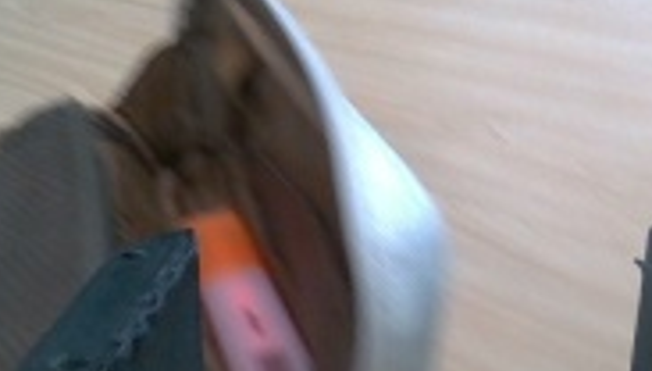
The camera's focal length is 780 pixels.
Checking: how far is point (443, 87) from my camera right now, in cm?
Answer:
roughly 40.1 cm
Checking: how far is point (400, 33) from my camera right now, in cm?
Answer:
roughly 45.9 cm
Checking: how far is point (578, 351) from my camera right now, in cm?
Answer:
roughly 25.1 cm
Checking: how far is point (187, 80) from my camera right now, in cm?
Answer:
roughly 33.2 cm
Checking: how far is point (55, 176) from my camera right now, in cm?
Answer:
roughly 27.2 cm
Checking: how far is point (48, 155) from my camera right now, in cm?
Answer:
roughly 28.6 cm
